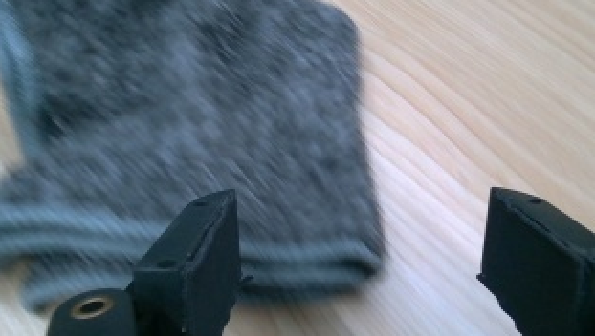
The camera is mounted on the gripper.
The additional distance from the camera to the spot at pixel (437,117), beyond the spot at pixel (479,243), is 34 mm.
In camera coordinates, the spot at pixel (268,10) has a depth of 214 mm.
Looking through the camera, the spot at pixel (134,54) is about 199 mm away.
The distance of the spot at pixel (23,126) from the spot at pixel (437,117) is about 179 mm.
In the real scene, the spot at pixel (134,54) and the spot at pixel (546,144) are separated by 196 mm, point to point.
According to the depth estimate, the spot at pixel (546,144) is 188 mm from the camera.
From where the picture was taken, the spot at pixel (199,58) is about 196 mm away.
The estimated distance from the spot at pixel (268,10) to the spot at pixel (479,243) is 149 mm.
